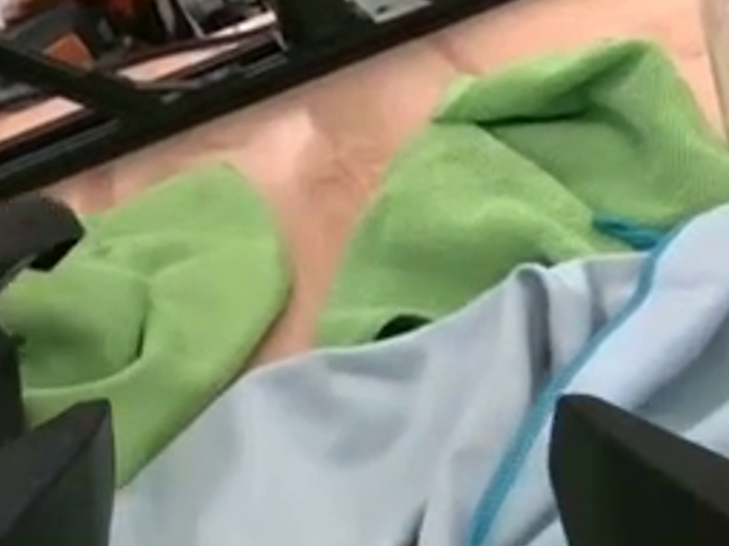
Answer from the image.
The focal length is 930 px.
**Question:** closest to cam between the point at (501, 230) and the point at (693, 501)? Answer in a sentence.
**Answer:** Of the point at (501, 230) and the point at (693, 501), the one in front from the camera's view is the point at (693, 501).

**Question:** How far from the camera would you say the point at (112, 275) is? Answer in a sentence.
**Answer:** The point at (112, 275) appears at a camera distance of 39.8 cm.

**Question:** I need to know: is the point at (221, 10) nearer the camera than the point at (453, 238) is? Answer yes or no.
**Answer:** no

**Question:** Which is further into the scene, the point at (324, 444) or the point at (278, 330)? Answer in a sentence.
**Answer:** Between the point at (324, 444) and the point at (278, 330), the more distant from the lens is the point at (278, 330).

